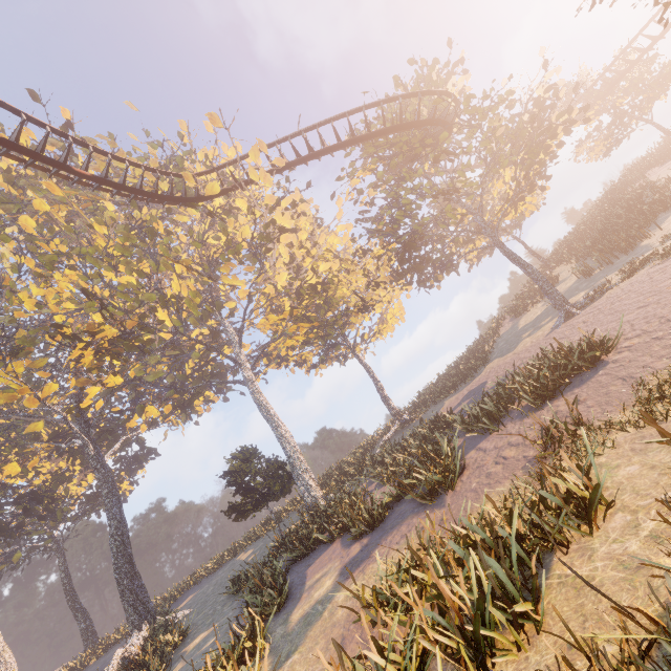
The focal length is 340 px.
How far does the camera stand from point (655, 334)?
9438 millimetres

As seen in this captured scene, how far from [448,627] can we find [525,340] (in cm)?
2191

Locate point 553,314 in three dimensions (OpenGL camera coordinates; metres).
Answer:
(15.16, 1.50, -23.38)

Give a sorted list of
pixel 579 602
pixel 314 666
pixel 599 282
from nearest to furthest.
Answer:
1. pixel 579 602
2. pixel 314 666
3. pixel 599 282

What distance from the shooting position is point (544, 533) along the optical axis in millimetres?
5547

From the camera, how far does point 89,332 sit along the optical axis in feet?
63.1

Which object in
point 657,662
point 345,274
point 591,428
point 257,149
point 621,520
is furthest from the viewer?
point 345,274

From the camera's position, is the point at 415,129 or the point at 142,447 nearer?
the point at 415,129

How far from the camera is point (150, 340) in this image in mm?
24734

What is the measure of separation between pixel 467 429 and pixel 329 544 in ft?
24.9

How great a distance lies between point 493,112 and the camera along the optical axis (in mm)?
17812

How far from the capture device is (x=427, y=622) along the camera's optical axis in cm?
539

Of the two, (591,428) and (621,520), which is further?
(591,428)

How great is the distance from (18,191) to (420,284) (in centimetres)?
3420

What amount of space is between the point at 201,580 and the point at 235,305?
2302cm

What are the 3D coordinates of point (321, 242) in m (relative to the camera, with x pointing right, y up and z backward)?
(-1.06, 6.92, -25.02)

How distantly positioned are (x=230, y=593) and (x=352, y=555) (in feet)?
37.9

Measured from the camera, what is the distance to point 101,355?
20391 mm

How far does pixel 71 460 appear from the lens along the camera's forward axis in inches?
1252

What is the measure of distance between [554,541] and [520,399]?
623 cm

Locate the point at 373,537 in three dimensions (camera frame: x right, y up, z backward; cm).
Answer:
(125, -660, -1098)

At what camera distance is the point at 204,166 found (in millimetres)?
26016

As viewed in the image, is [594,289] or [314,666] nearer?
[314,666]
